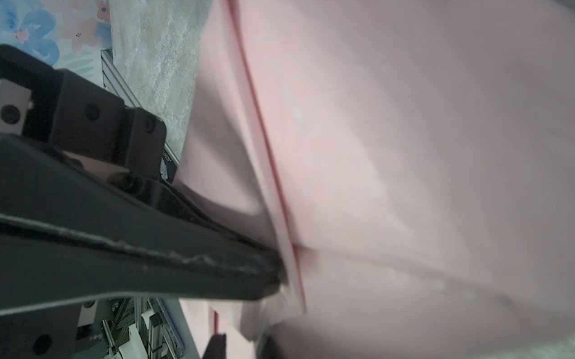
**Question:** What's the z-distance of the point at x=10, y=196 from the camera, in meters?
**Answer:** The point at x=10, y=196 has a depth from the camera of 0.066 meters.

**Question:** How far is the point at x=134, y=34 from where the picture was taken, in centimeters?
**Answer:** Relative to the camera, the point at x=134, y=34 sits at a depth of 43.3 centimeters.

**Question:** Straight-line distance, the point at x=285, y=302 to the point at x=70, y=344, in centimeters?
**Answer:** Measured point to point, the point at x=285, y=302 and the point at x=70, y=344 are 9.3 centimeters apart.

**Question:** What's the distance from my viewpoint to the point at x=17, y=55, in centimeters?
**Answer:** The z-distance from the camera to the point at x=17, y=55 is 8.7 centimeters.

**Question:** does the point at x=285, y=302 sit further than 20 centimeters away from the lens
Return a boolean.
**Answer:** false

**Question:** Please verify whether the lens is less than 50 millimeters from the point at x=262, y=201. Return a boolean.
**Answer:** false

